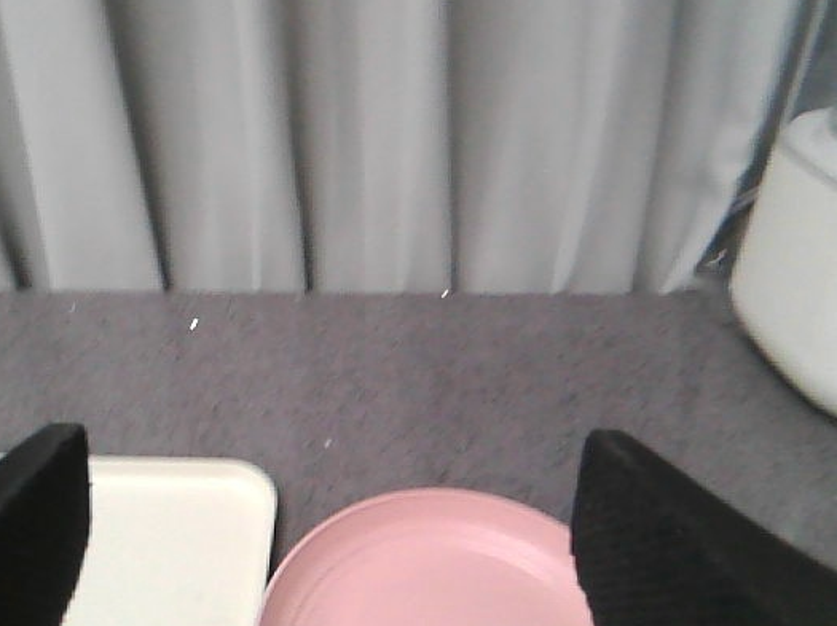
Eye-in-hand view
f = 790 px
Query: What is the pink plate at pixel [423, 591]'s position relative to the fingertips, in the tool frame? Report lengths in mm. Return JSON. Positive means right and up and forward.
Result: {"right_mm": 47, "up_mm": -238, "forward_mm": 241}
